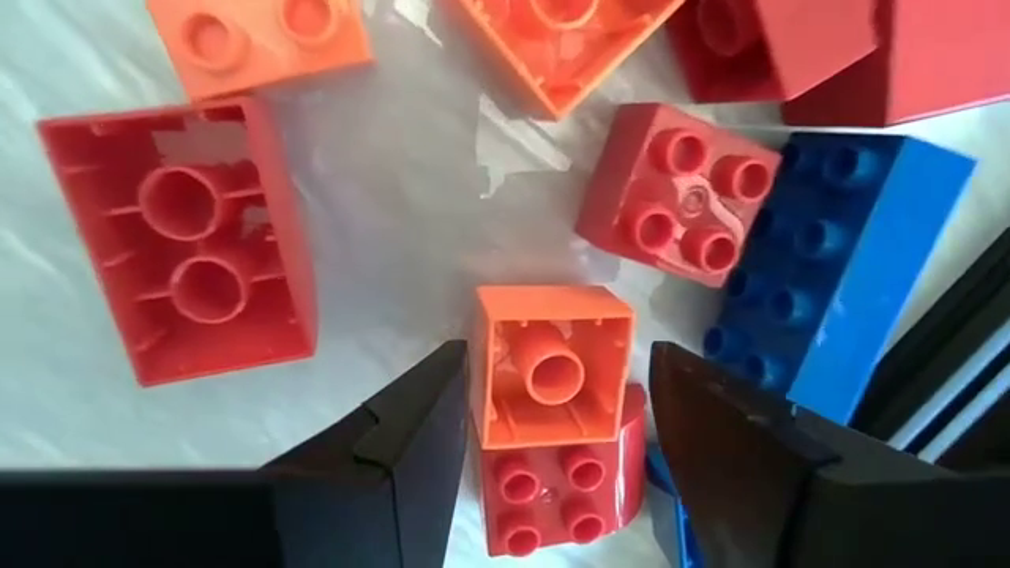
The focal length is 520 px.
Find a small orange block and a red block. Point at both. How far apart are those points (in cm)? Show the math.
Small orange block: at (549, 366), depth ≈ 11.2 cm
Red block: at (556, 472), depth ≈ 12.2 cm
Gap across the image ≈ 2.7 cm
Depth gap = 12.2 − 11.2 = 1.0 cm
Straight-line distance = √(gap across the image² + depth gap²) = √(2.7² + 1.0²) = 2.9 cm
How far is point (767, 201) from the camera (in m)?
0.124
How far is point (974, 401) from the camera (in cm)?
14.5
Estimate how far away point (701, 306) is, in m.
0.137
